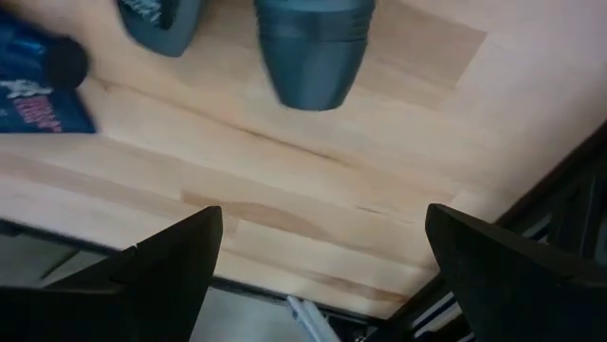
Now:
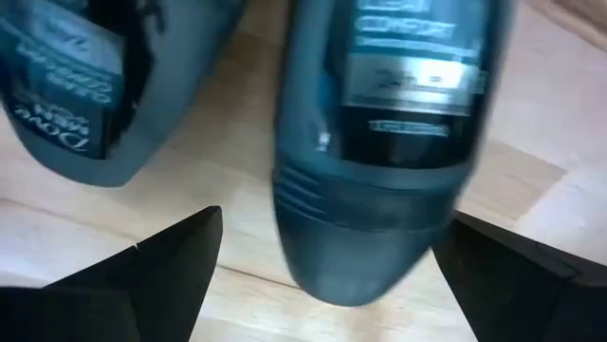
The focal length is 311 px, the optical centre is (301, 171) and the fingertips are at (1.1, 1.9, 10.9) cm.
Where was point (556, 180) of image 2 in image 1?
[481, 42]
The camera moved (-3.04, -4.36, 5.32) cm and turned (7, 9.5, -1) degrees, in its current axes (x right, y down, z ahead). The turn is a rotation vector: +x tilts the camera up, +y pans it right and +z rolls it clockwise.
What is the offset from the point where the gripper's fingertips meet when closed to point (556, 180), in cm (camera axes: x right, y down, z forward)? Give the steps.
In image 1: (481, 42)
Lens distortion: small
Without the rotation = (481, 42) rotated by (-7, -9.5, 1) degrees = (414, 95)
Shift in x = 414 − 556 = -142 px
Pixels from centre = 414 − 301 = 113 px
Depth = (focal length × move right − pixels from centre × move ahead) ÷ shift = (311 × (-3.04) − 113 × 5.32) ÷ (-142) = (-945.44 − 601.16) ÷ (-142) = -1546.6 ÷ (-142) = 10.9 cm
Right of the camera ≈ 9.1 cm
Down from the camera ≈ 0.3 cm
From the fingertips = (right, down, depth) − fingertips = (9.1, 0.3, 10.9) − (1.1, 1.9, 10.9) = (8.0, -1.6, 0.0) cm
Is that point where the fingertips would close? no
